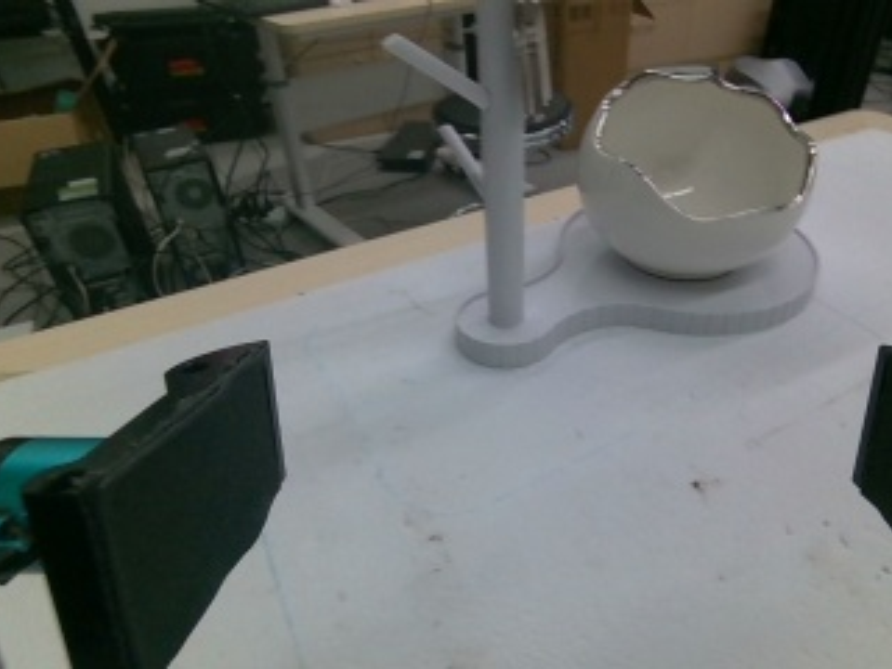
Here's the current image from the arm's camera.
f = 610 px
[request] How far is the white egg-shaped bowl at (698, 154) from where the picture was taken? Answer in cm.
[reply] 40.1 centimeters
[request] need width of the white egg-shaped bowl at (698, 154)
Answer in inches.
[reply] 4.9 inches
